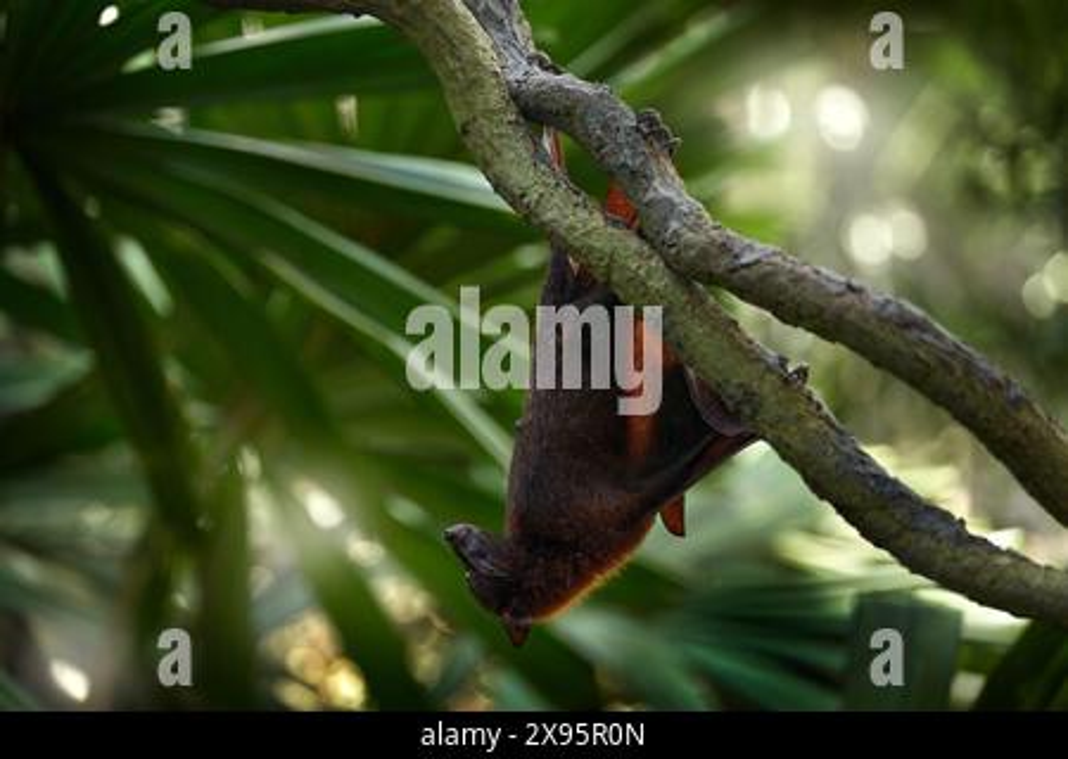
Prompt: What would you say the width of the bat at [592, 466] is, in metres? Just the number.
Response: 0.086

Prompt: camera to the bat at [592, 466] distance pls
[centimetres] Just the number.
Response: 131.1

